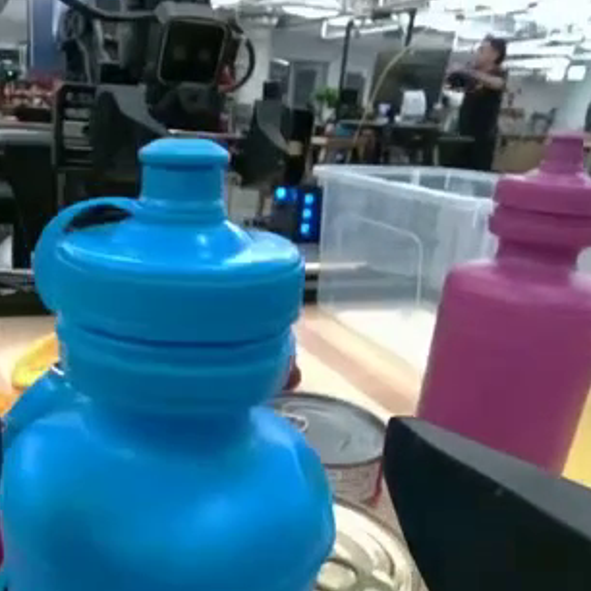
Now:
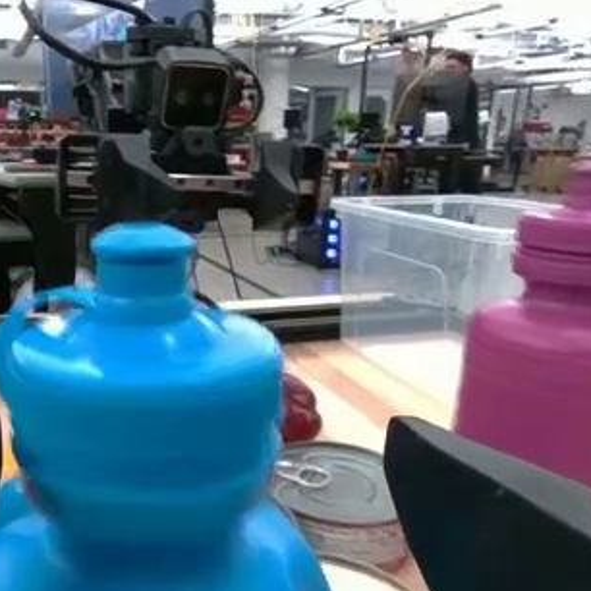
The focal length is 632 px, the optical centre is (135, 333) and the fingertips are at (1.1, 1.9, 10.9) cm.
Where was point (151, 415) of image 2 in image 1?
[188, 299]
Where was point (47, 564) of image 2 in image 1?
[78, 438]
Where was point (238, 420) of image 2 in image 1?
[263, 309]
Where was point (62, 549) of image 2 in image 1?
[95, 427]
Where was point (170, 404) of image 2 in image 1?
[206, 290]
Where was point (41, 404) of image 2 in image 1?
[89, 288]
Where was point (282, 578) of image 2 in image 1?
[292, 465]
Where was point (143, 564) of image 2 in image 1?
[171, 441]
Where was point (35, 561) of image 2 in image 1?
[67, 438]
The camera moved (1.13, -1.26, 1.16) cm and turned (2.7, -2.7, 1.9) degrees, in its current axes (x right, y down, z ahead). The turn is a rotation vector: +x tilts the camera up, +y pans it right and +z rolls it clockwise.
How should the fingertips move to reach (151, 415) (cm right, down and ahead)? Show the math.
Same point in image 1: (188, 299)
Lens distortion: small
Corrected for the turn = (188, 299) rotated by (-2.7, 2.7, -1.9) degrees = (217, 326)
Parallax in y = 326 - 415 = -89 px
Pixels from centre = 326 - 333 = -7 px
Depth = (focal length * move down - pixels from centre * move ahead) / parallax = (632 * (-1.26) - (-7) * 1.16) / (-89) = (-796.32 - (-8.12)) / (-89) = -788.2 / (-89) = 8.9 cm
Right of the camera = (x - centre x) * depth / focal length = (151 - 135) * 8.9 / 632 = 0.2 cm
Down from the camera = (y - centre y) * depth / focal length = (415 - 333) * 8.9 / 632 = 1.2 cm
From the fingertips = (right, down, depth) - fingertips = (0.2, 1.2, 8.9) - (1.1, 1.9, 10.9) = (-0.9, -0.7, -2.0) cm
Between the fingers? maybe
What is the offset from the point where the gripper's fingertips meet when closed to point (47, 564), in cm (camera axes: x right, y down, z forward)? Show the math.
Same point in image 1: (78, 438)
Lens distortion: small
Corrected for the turn = (78, 438) rotated by (-2.7, 2.7, -1.9) degrees = (112, 470)
Parallax in y = 470 - 564 = -94 px
Pixels from centre = 470 - 333 = 137 px
Depth = (focal length * move down - pixels from centre * move ahead) / parallax = (632 * (-1.26) - 137 * 1.16) / (-94) = (-796.32 - 158.92) / (-94) = -955.24 / (-94) = 10.2 cm
Right of the camera = (x - centre x) * depth / focal length = (47 - 135) * 10.2 / 632 = -1.4 cm
Down from the camera = (y - centre y) * depth / focal length = (564 - 333) * 10.2 / 632 = 3.7 cm
From the fingertips = (right, down, depth) - fingertips = (-1.4, 3.7, 10.2) - (1.1, 1.9, 10.9) = (-2.5, 1.8, -0.7) cm
Between the fingers? maybe
